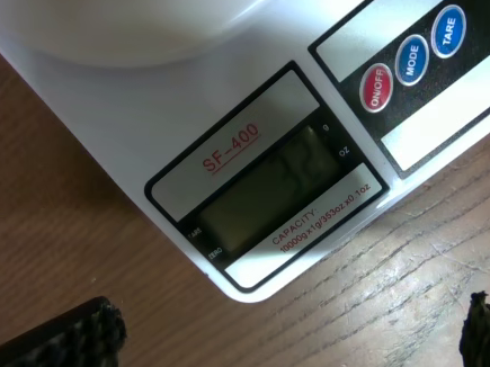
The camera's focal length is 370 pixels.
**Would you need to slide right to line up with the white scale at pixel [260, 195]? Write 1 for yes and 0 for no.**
0

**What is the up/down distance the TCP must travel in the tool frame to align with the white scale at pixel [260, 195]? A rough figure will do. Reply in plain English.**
Just 15 mm up.

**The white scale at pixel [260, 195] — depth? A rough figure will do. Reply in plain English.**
Looks like 130 mm.

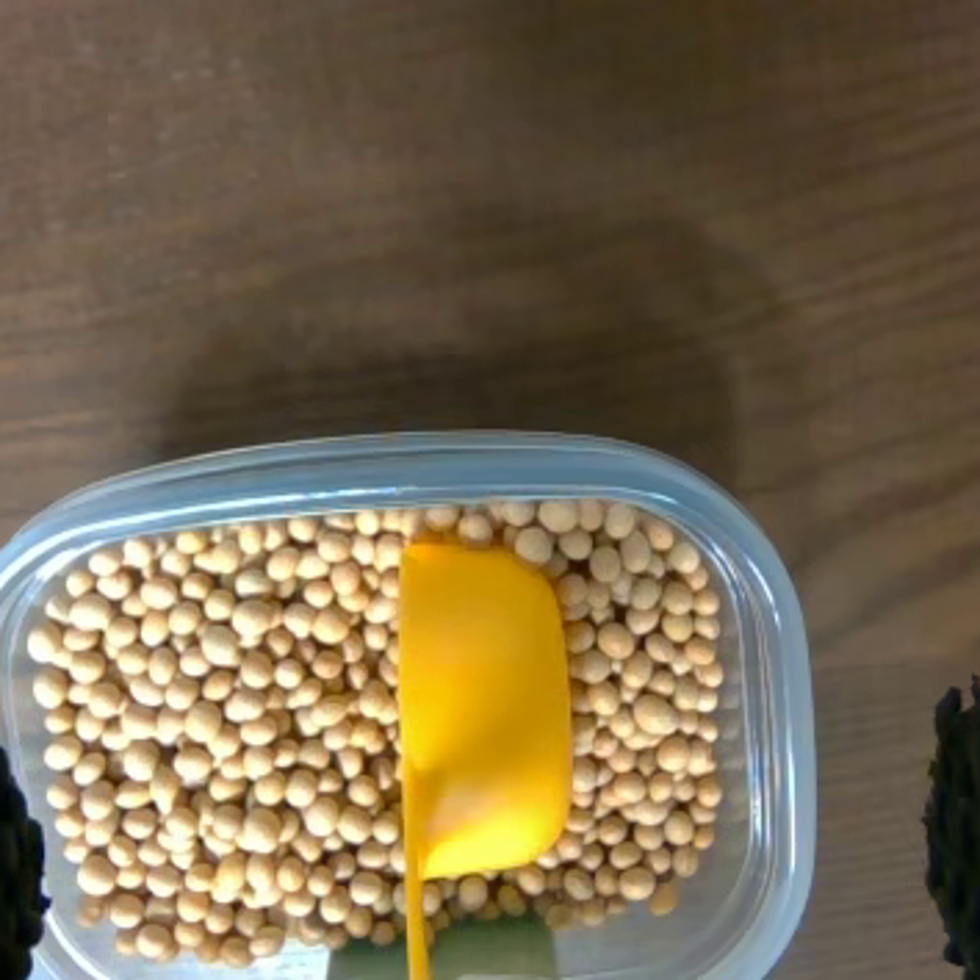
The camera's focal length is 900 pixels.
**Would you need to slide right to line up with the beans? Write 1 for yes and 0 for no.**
0

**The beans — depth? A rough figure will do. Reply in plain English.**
Looks like 179 mm.

